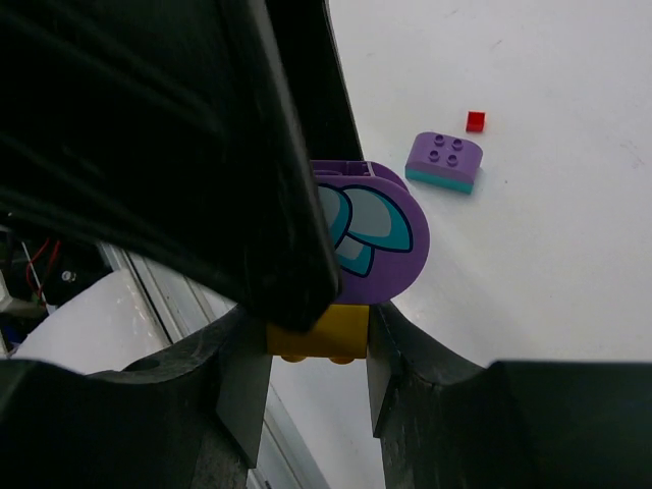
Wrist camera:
> Based on the image, is the purple-and-teal brick located at (445,164) less than 50 millimetres across?
no
> Along the camera's depth axis, is the purple-and-teal brick located at (445,164) closer or farther than the purple brick located at (382,246)?
farther
> To land on the purple brick located at (382,246), should the purple-and-teal brick located at (445,164) move up or down on screen?
down
